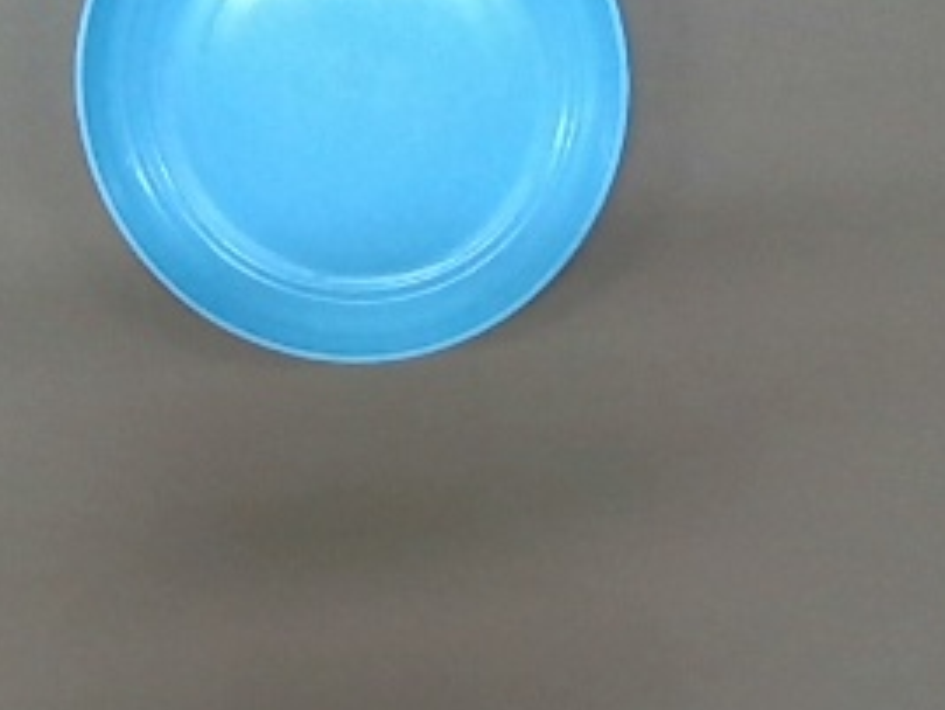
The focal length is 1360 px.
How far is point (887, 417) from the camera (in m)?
0.556
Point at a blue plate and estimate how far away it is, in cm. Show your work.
Position in the image: (348, 64)
Edges: (78, 80), (628, 80)
Apparent size = 628 - 78 = 550 px
Real size: about 19.6 cm
Distance = focal length * real size / apparent size = 1360 * 19.6 / 550 = 48.5 cm
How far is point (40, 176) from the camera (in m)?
0.514
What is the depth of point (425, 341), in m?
0.516
